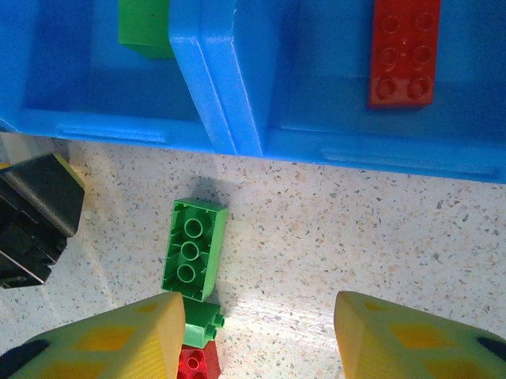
Judging by the photo, are the gripper fingertips left of the red lego @ (406, 24) or right of it?
Answer: left
With respect to the long green lego @ (198, 225), is the red lego @ (406, 24) on the right or the left as seen in the photo?
Answer: right
Given that the red lego @ (406, 24) won't move, must the translucent blue plastic three-bin tray @ (266, 79) go left or right to reach it?
Answer: right
would the translucent blue plastic three-bin tray @ (266, 79) travel farther from the camera or closer to it on its way to the long green lego @ (198, 225)?
Answer: farther
Does the long green lego @ (198, 225) need to move down or up in the image so that it reaches the red lego @ (406, 24)?
Answer: up
To land on the long green lego @ (198, 225), should the translucent blue plastic three-bin tray @ (266, 79) move up or down on screen?
Answer: down
